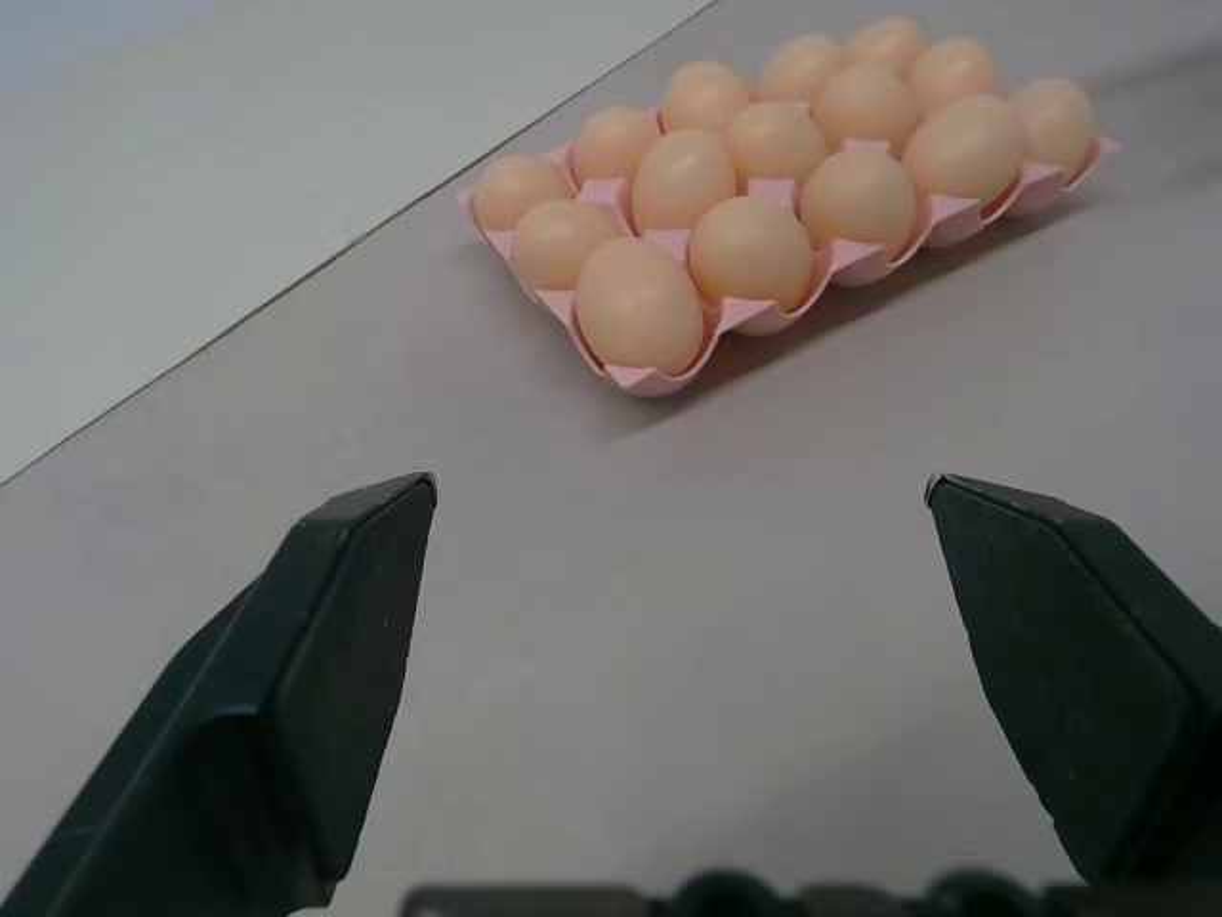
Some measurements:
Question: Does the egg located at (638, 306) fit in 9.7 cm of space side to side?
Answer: Yep.

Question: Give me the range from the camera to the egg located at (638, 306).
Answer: 22.9 cm.

